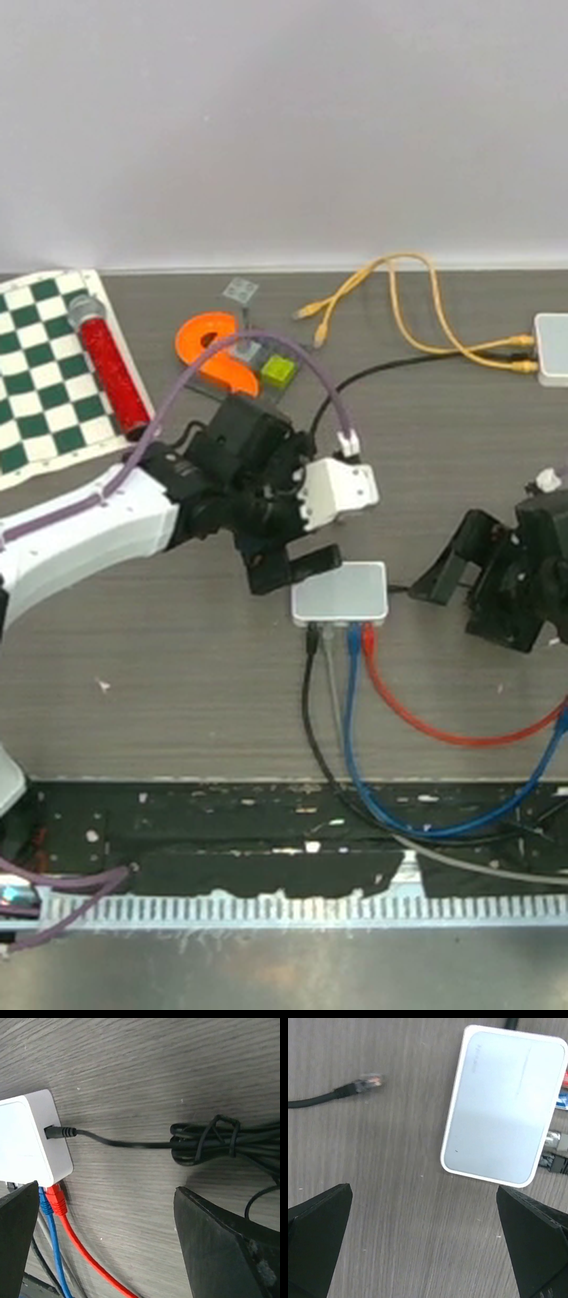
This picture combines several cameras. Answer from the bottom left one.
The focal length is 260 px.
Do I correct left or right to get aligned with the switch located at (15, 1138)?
left
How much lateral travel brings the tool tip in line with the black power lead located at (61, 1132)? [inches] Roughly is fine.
1 left
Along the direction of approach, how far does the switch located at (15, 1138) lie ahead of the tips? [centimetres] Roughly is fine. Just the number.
6
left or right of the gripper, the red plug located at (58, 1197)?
left
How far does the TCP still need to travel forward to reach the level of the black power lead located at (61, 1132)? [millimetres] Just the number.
43
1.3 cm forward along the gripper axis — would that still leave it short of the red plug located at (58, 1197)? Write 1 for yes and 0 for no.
1
